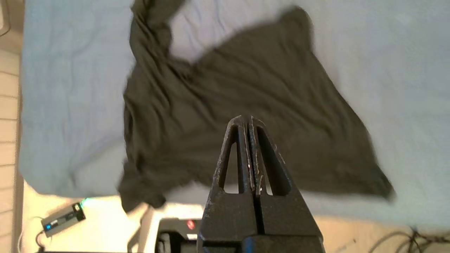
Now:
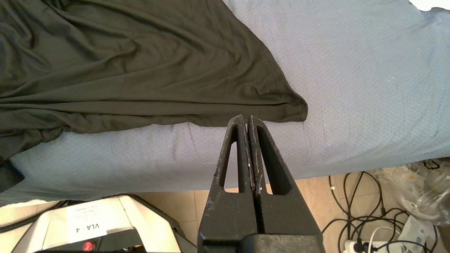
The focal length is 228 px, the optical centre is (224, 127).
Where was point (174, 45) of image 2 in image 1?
[279, 119]
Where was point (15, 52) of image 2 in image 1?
[161, 119]
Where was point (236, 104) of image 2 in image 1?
[328, 180]
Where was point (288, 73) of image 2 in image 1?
[382, 154]
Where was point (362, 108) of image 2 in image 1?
out of view
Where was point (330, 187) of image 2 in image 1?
hidden
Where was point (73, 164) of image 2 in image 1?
[199, 201]
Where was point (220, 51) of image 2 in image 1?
[319, 130]
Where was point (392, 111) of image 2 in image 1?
out of view
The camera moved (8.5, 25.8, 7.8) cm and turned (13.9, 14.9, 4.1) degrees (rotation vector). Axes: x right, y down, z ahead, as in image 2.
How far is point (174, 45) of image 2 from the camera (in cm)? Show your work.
Match in image 1: (279, 119)
Lens distortion: small
Corrected for the turn = (279, 119) rotated by (-13.9, -14.9, -4.1) degrees = (220, 173)
Parallax in y = 173 - 45 = 128 px
Pixels from centre = 173 - 127 = 46 px
Depth = (focal length · move down - pixels from centre · move ahead) / parallax = (228 · 25.8 - 46 · 7.8) / 128 = (5882.4 - 358.8) / 128 = 5523.6 / 128 = 43.2 cm
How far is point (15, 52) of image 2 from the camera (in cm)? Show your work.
Match in image 1: (161, 119)
Lens distortion: small
Corrected for the turn = (161, 119) rotated by (-13.9, -14.9, -4.1) degrees = (89, 185)
Parallax in y = 185 - 52 = 133 px
Pixels from centre = 185 - 127 = 58 px
Depth = (focal length · move down - pixels from centre · move ahead) / parallax = (228 · 25.8 - 58 · 7.8) / 133 = (5882.4 - 452.4) / 133 = 5430 / 133 = 40.8 cm
